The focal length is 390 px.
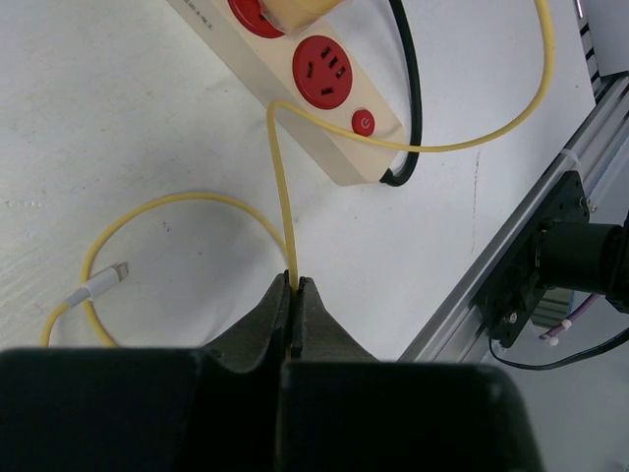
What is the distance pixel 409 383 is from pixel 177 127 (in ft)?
0.61

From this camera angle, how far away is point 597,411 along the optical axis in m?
0.51

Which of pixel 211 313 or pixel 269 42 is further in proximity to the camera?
pixel 211 313

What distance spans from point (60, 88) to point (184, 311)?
11.5 centimetres

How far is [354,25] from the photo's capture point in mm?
244

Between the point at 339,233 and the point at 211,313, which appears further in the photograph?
the point at 339,233

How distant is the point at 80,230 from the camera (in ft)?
0.55

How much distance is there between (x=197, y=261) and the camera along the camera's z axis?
19.9 centimetres

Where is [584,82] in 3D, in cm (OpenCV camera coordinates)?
(30.0, -17.3, 42.1)

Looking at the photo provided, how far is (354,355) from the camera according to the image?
7.8 cm

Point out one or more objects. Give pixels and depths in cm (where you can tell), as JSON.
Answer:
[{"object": "yellow cable", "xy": [280, 187]}, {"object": "power strip", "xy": [339, 157], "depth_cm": 21.5}]

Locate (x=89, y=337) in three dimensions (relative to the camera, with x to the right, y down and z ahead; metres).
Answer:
(-0.102, 0.045, 0.174)

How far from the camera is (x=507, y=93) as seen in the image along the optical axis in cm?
34.2

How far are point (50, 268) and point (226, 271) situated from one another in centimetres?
8.0

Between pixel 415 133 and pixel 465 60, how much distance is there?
90 millimetres

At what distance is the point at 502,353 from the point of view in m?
0.36

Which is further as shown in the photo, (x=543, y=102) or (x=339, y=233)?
(x=543, y=102)

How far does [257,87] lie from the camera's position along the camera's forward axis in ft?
0.66
